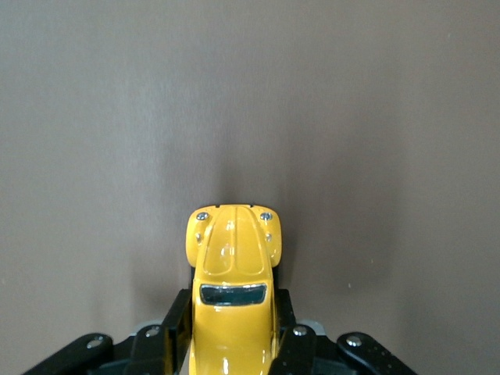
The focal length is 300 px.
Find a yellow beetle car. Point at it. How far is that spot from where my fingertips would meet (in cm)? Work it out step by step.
Where the fingertips would meet: pixel (233, 305), depth ~ 16.4 cm
Yellow beetle car: pixel (233, 240), depth ~ 13.4 cm
Ahead = object depth - fingertip depth = 13.4 - 16.4 = -3.0 cm
Right of the fingertips ~ 0.2 cm
Down from the fingertips ~ -4.1 cm
Distance = sqrt(ahead**2 + right**2 + down**2) = sqrt((-3.0)**2 + 0.2**2 + (-4.1)**2) = 5.1 cm
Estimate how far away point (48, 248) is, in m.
0.156
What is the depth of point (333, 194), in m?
0.164
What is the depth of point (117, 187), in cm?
15.7
